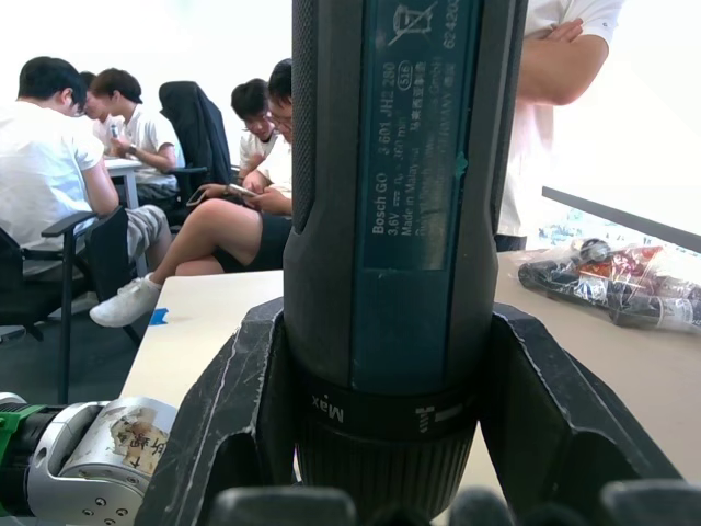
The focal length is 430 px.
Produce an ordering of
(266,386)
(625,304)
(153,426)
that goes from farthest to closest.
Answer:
(625,304), (153,426), (266,386)

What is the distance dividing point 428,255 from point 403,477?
4.1 centimetres

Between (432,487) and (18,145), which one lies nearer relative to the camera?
(432,487)

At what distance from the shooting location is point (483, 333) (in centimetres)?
7.2

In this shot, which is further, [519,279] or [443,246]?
[519,279]

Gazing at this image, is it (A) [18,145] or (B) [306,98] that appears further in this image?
(A) [18,145]

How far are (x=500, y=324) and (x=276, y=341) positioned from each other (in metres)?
0.038

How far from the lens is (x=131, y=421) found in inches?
8.91

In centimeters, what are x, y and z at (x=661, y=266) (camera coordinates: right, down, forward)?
(39.0, 1.1, 53.7)

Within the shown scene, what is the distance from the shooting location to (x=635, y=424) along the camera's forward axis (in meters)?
0.058

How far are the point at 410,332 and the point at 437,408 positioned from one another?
0.015 metres

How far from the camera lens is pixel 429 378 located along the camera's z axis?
0.223ft

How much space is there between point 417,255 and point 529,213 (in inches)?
37.34

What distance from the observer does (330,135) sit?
0.061 m

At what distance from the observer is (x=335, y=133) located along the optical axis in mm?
60

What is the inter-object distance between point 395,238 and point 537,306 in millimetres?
570

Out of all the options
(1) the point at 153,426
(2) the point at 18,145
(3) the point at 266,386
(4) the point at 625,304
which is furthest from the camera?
(2) the point at 18,145

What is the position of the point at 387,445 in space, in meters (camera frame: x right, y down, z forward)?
(0.006, 0.031, 0.071)

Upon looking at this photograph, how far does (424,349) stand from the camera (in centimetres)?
6.6

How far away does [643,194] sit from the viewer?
2.747 ft

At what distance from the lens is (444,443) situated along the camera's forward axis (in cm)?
7.4

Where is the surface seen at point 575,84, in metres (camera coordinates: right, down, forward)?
(0.403, -0.310, 0.768)

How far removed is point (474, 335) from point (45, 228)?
165.0 centimetres
